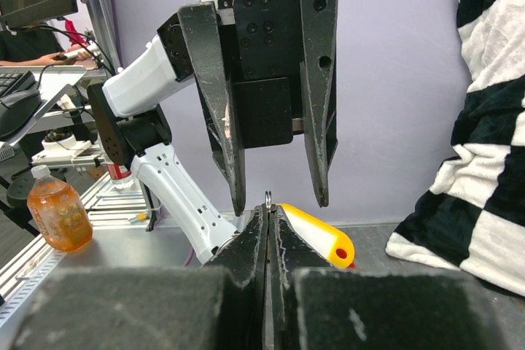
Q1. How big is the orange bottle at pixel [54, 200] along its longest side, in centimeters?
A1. 20.5

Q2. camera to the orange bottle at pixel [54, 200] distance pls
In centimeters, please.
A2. 66.5

